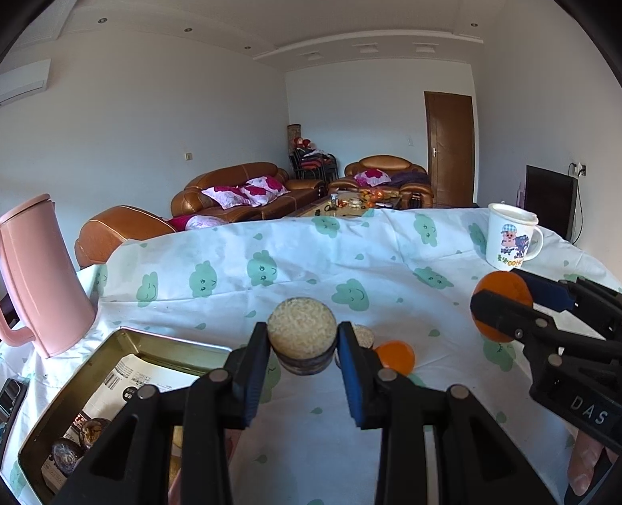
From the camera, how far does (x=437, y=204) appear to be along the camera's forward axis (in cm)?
392.7

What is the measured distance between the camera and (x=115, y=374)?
0.164 meters

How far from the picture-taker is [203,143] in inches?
104.79

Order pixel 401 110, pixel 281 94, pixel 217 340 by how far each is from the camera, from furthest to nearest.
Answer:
pixel 281 94 > pixel 401 110 > pixel 217 340

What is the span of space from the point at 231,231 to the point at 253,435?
12.13 inches

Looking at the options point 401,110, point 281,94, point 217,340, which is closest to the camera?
point 217,340

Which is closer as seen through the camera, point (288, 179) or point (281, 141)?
point (288, 179)

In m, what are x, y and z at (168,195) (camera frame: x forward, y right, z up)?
(2.331, -1.563, 0.659)

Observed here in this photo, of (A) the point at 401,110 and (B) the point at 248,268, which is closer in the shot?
(B) the point at 248,268

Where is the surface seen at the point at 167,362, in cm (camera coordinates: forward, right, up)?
(19.5, -14.3, -10.8)

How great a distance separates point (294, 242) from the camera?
1.223ft

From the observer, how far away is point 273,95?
149.32 inches

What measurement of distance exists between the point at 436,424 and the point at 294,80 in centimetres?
525.4

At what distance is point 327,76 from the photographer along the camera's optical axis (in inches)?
147.52

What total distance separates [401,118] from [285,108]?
2.188 m

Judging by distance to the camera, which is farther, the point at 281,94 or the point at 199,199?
the point at 281,94

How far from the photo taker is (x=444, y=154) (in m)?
3.597

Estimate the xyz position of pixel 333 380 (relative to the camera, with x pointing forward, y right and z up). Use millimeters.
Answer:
(182, 19, -105)

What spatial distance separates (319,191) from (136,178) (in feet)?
8.261

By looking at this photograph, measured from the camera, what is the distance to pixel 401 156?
3.870 m

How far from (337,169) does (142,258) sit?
4.420m

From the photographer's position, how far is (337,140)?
417.2 centimetres

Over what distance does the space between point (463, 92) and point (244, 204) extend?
413.1 cm
